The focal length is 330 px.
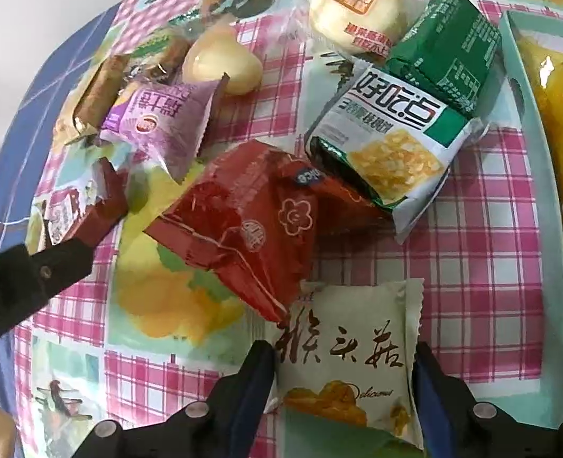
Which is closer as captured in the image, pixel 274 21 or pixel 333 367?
pixel 333 367

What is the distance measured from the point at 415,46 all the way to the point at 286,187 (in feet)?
0.283

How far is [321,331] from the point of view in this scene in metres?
0.113

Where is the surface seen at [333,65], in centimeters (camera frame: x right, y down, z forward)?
(2.8, -10.1, 18.1)

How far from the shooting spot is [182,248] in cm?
10.9

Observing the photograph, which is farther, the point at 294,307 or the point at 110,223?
the point at 110,223

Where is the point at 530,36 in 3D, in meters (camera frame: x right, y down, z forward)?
(0.140, -0.124, 0.127)

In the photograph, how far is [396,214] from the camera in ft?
0.390

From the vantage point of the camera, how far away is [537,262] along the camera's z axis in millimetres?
109

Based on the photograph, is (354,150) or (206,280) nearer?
(354,150)

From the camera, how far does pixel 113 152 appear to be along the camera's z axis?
22.9 cm

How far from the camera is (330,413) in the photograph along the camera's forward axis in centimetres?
10.1

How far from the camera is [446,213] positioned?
5.16 inches

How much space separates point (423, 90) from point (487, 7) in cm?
12.6

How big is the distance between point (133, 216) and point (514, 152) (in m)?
0.222

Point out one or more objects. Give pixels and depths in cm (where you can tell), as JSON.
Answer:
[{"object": "shiny red pack", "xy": [236, 222], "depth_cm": 10.8}, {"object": "pale cream snack pack", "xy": [352, 355], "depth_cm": 10.5}, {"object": "dark green pack", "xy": [448, 47], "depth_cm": 12.0}, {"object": "counter", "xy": [485, 259], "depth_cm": 11.9}, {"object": "clear wrapper", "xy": [358, 8]}]

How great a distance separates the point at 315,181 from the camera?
118 mm

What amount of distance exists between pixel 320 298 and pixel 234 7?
257mm
